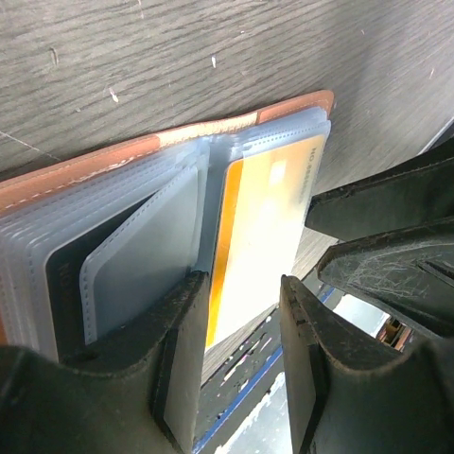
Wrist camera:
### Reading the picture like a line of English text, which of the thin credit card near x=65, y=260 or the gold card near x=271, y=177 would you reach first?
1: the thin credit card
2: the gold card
1

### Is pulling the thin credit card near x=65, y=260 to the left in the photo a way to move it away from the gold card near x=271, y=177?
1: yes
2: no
1

